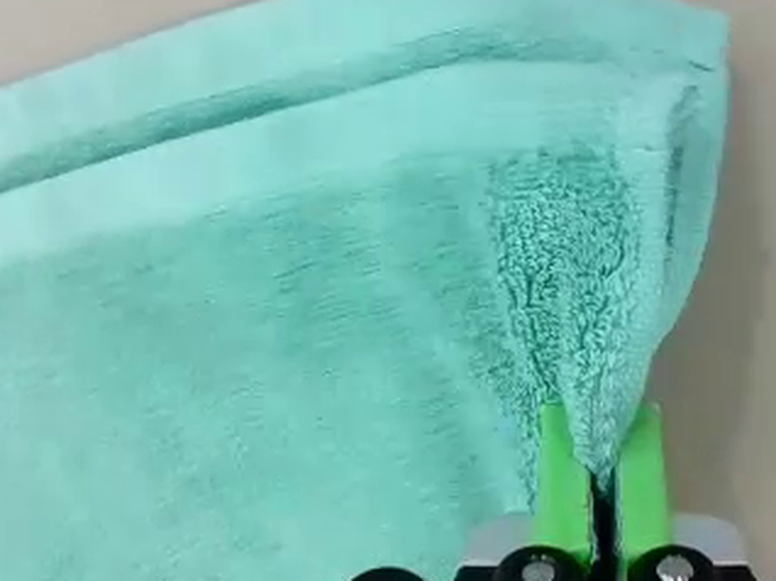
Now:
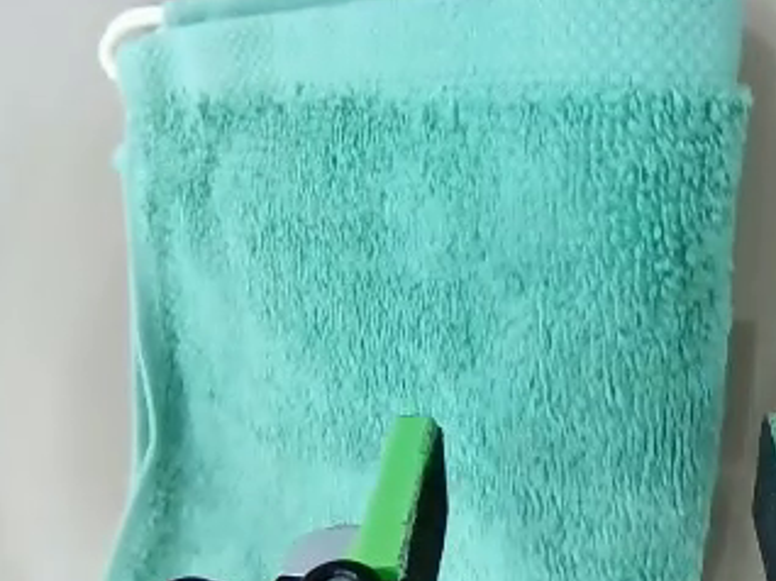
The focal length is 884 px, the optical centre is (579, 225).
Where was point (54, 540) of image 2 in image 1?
out of view
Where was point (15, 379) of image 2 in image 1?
out of view
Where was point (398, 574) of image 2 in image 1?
on the gripper
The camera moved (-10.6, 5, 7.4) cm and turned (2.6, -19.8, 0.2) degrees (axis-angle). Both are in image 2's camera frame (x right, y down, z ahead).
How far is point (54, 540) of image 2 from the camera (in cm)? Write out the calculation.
Match in image 1: out of view, so can't triangulate
Depth ≈ 29.1 cm
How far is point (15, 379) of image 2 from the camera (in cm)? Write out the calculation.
Match in image 1: out of view, so can't triangulate
Depth ≈ 28.7 cm
